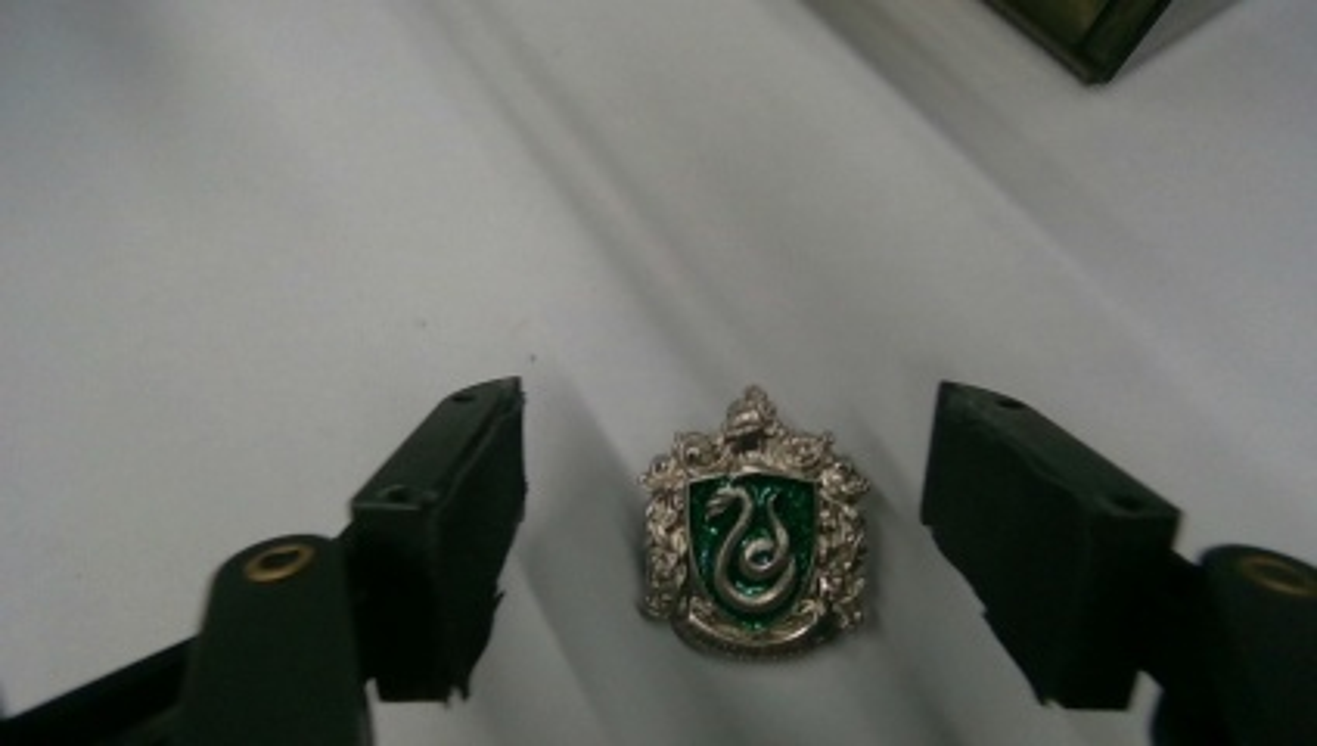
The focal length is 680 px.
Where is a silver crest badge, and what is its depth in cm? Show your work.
Location: (753, 514)
Endpoints: (754, 386), (754, 657)
Size in the image = 657 − 386 = 271 px
Actual size ≈ 4.0 cm
Depth = focal length × actual size / size in the image = 680 × 4.0 / 271 = 10.0 cm
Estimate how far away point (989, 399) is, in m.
0.086
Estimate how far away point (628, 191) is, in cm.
13.3
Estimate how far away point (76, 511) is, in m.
0.113
